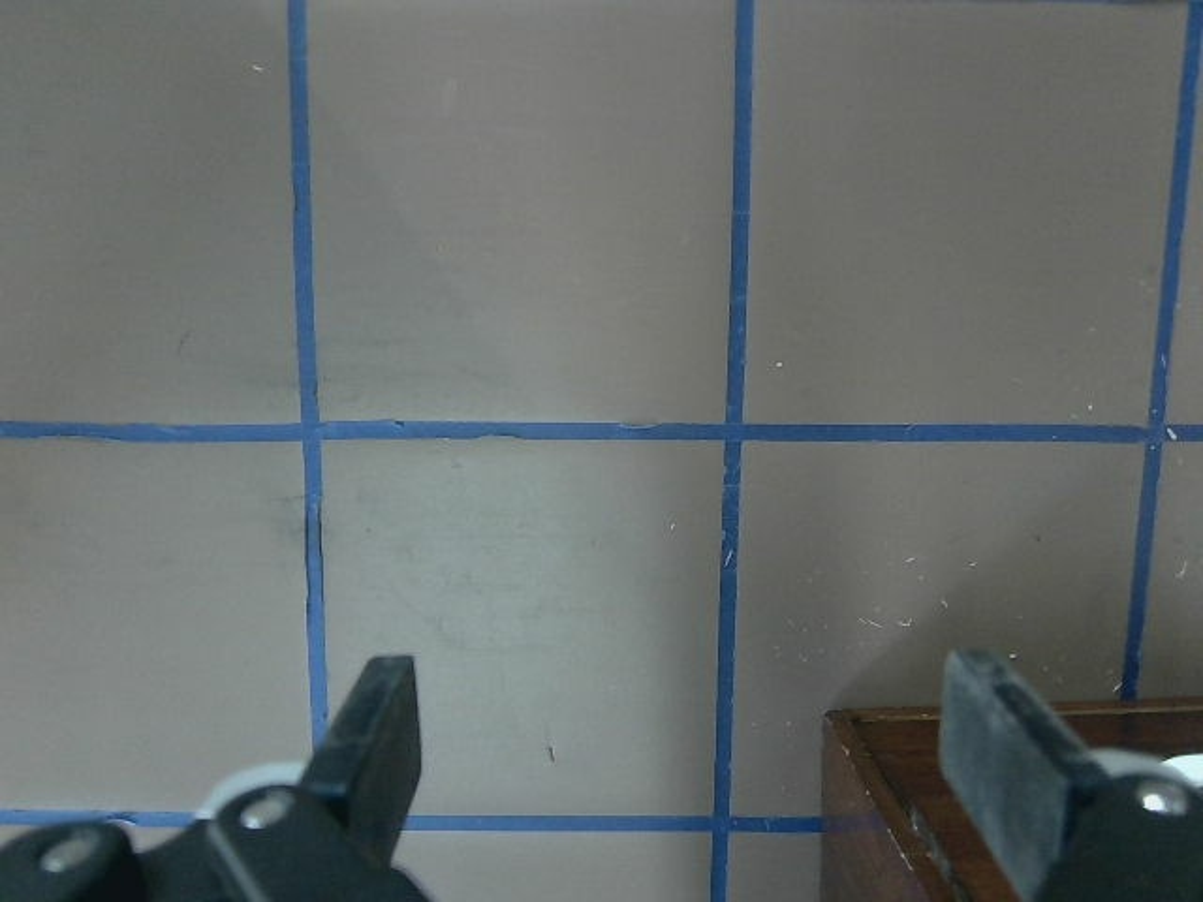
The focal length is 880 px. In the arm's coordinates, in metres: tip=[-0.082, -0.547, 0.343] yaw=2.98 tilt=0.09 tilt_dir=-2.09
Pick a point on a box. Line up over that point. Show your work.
Box: pixel (910, 792)
Going straight down, the gripper lands at: (632, 445)
Offset right in the picture ≈ 0.132 m
Offset up in the picture ≈ -0.163 m
Picture right, in the arm's axes = (cos(yaw), sin(yaw)) = (cos(2.98), sin(2.98)) = (-0.987, 0.161)
Picture up, in the arm's axes = (-sin(yaw), cos(yaw)) = (-0.161, -0.987)
Move = offset right * picture right + offset up * picture up = 0.132 * (-0.987, 0.161) + (-0.163) * (-0.161, -0.987) = (-0.104, 0.182) m
Goal = tip + move = (-0.082, -0.547) + (-0.104, 0.182) = (-0.186, -0.365) m
Distance to move = sqrt((-0.104)^2 + 0.182^2) = 0.210 m
Lined up before moving (within 0.02 m)? 0.210 >= 0.02, so no
